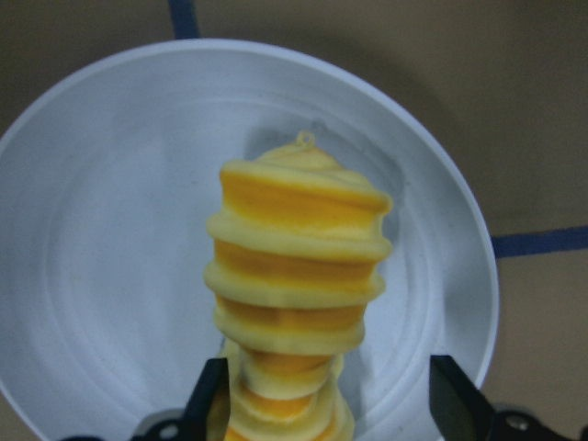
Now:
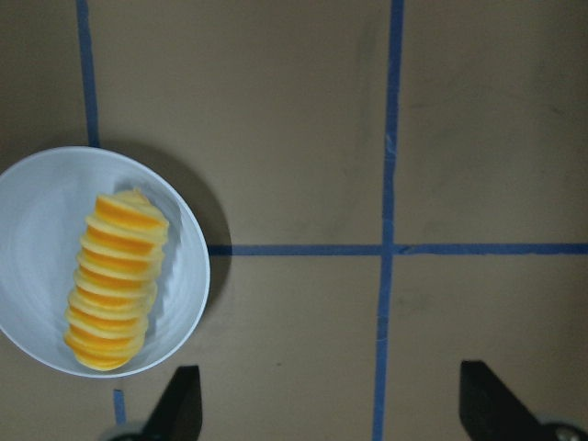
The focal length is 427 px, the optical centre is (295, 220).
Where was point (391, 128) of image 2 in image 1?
out of view
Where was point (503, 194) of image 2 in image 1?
out of view
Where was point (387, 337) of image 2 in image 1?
out of view
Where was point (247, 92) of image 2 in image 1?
out of view
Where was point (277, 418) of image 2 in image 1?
out of view
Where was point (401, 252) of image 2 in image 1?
out of view
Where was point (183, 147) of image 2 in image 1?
[390, 26]
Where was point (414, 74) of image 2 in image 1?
out of view
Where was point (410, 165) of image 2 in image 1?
out of view
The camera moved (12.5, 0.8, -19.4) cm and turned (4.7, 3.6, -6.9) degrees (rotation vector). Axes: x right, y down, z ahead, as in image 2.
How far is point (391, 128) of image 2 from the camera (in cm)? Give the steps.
Match in image 1: out of view, so can't triangulate
Depth ≈ 34.5 cm
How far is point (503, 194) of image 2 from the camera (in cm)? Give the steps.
Match in image 1: out of view, so can't triangulate
Depth ≈ 35.5 cm
